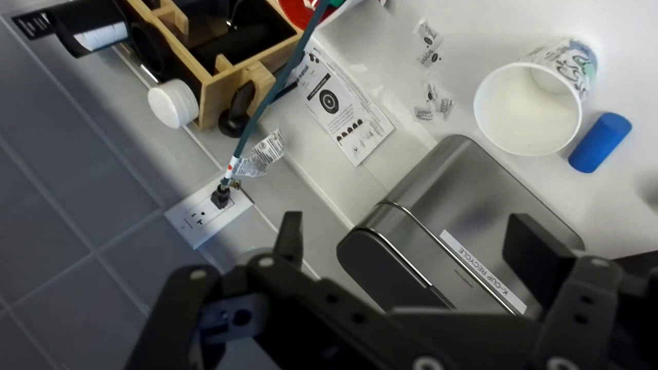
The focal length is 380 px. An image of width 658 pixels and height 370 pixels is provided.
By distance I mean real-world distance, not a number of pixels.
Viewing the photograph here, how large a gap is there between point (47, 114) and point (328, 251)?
47.2cm

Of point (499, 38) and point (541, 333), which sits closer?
point (541, 333)

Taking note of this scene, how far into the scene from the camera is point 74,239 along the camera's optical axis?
494mm

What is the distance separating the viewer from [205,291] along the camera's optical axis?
0.100 meters

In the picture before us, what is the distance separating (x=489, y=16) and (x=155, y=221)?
504mm

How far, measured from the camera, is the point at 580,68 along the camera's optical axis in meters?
0.331

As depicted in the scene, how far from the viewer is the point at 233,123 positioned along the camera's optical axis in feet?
1.914

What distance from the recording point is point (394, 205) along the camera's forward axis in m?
0.428

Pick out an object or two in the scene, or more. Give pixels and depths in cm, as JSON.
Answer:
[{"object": "bin", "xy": [478, 190], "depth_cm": 46.2}]

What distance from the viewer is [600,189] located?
43.3cm

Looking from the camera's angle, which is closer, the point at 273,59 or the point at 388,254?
the point at 388,254

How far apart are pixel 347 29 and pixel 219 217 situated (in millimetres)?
342

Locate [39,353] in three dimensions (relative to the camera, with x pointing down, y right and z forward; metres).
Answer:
(0.192, -0.336, 0.435)

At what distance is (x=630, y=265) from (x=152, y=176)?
0.639 meters

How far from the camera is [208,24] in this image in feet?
1.913

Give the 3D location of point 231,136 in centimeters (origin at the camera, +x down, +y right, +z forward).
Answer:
(-8.1, -16.1, 60.8)

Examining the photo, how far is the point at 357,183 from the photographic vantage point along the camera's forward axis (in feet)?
2.256

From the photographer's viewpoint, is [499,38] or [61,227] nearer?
[499,38]
